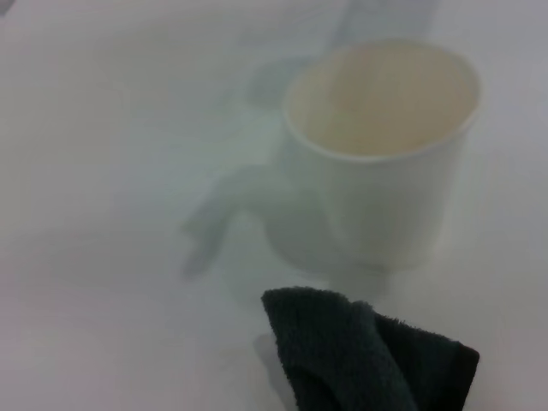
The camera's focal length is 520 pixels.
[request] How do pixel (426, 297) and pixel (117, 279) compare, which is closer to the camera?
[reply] pixel (426, 297)
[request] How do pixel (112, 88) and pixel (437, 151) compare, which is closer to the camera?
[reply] pixel (437, 151)
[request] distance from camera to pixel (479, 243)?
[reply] about 23.7 cm
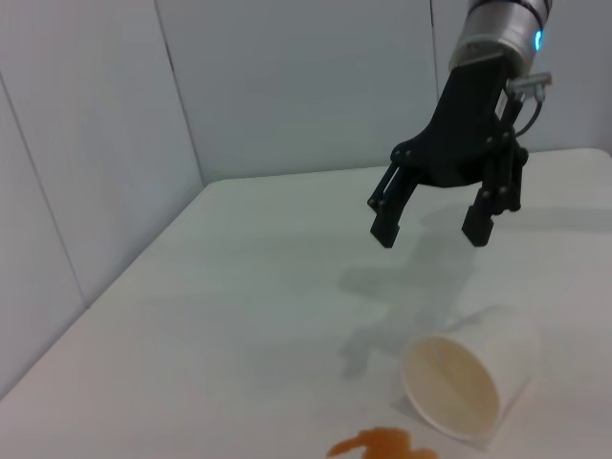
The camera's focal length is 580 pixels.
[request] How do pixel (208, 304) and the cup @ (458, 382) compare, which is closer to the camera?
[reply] the cup @ (458, 382)
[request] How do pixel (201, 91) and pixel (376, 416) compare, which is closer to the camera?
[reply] pixel (376, 416)
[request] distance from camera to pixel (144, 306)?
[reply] about 60.7 cm
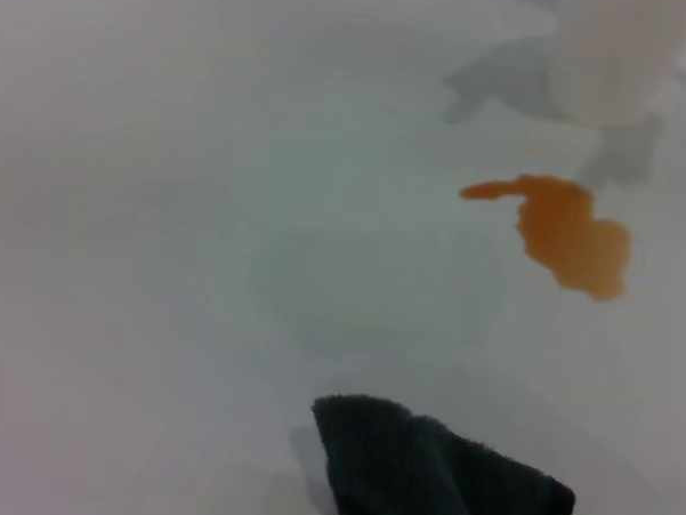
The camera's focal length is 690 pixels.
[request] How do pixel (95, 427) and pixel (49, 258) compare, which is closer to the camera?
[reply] pixel (95, 427)
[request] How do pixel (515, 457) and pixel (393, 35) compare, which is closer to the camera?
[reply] pixel (515, 457)
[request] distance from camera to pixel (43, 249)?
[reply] about 27.8 cm
